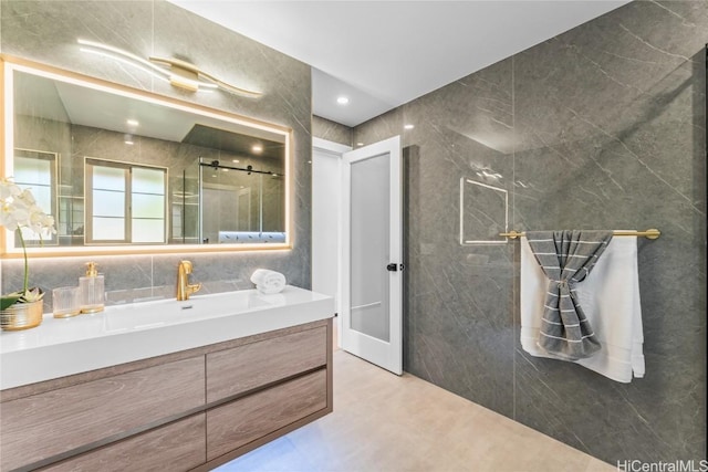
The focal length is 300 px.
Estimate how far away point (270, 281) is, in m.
1.858
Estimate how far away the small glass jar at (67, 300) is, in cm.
132.4
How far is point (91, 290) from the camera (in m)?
1.399
